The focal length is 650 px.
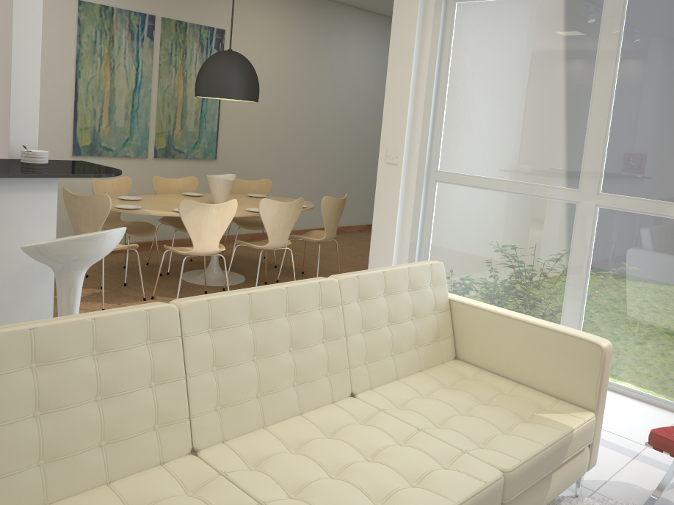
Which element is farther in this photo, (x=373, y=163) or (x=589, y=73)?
(x=373, y=163)

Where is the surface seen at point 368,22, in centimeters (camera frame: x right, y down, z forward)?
(44, -326, 901)

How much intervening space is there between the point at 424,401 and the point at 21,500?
157 centimetres

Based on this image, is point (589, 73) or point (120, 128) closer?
point (589, 73)

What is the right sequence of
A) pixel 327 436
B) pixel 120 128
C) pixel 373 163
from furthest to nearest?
pixel 373 163 > pixel 120 128 > pixel 327 436

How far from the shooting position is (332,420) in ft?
8.33

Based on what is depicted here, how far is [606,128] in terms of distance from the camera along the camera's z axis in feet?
13.7

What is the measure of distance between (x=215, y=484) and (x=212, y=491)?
40 millimetres

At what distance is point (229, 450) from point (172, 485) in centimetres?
26

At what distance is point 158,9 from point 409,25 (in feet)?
10.1

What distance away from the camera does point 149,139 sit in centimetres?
696

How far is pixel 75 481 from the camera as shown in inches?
75.9

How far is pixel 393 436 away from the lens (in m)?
2.49

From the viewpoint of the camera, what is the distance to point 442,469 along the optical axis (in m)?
2.30

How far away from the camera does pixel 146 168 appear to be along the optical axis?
7.01 meters

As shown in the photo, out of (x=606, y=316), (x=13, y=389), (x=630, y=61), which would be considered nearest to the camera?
(x=13, y=389)

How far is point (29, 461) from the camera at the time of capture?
1.85 metres

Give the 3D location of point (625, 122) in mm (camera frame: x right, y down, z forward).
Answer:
(1848, -830, 4114)

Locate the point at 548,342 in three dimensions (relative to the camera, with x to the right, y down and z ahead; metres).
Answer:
(0.96, 0.41, 2.99)

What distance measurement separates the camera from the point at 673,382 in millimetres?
4080

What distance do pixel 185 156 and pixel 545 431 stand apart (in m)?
5.61

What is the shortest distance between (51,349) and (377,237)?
3.73 meters

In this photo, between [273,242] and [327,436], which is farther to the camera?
[273,242]
